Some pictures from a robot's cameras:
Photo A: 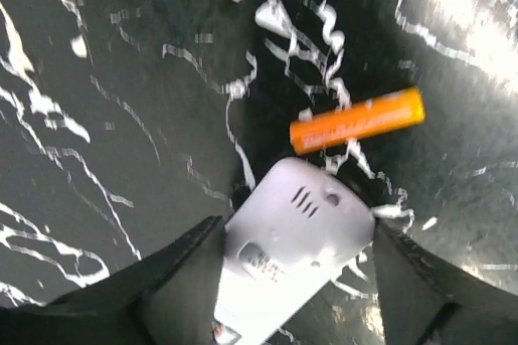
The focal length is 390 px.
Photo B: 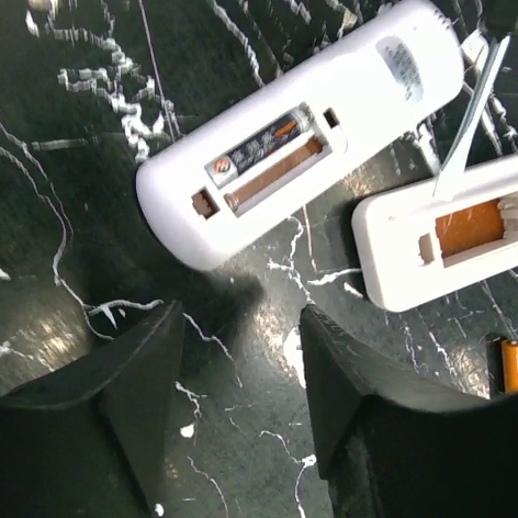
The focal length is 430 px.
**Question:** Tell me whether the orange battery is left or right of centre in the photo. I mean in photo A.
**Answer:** right

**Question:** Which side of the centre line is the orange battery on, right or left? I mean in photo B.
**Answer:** right

